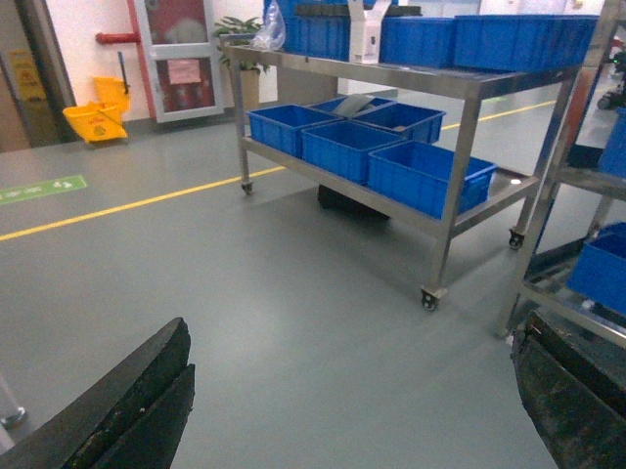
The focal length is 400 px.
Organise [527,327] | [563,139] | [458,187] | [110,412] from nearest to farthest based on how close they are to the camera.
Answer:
[110,412] < [527,327] < [563,139] < [458,187]

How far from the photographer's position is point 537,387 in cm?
9.5

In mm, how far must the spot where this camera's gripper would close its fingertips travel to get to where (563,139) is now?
1234

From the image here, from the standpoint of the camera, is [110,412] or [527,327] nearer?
[110,412]

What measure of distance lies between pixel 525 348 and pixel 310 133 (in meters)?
1.98

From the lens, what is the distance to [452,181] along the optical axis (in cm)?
133.7

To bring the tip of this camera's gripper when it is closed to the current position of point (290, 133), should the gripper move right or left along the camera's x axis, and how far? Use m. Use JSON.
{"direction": "left", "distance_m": 0.172}

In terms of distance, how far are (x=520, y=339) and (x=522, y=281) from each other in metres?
1.36

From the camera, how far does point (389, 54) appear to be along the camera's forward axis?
1.67m

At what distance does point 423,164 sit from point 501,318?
0.77 meters

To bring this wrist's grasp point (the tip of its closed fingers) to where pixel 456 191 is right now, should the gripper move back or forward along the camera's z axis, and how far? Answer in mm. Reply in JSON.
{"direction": "forward", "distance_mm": 1240}

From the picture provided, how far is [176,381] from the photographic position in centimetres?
8.9

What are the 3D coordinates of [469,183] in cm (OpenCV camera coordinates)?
(54.4, -22.2, 145.5)

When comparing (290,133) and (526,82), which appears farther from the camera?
(290,133)

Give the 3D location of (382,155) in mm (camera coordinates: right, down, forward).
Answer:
(266, -383, 1732)

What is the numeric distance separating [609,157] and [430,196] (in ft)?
1.82

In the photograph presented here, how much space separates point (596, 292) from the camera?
1.28m

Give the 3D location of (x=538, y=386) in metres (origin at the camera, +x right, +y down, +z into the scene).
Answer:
(0.052, 0.035, 0.095)

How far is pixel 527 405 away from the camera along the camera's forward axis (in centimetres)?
10.5

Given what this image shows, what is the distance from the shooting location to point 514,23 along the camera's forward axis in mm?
1324

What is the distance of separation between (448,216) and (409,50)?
72.7 cm

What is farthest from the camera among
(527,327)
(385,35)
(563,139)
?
(385,35)

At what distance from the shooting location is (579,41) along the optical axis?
144.7cm

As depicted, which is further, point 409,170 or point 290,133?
point 290,133

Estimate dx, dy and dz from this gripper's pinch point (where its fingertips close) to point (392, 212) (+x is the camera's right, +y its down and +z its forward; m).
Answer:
(0.277, -0.148, 1.508)

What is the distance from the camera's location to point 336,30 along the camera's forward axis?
1.69 m

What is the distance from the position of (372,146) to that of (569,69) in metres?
0.88
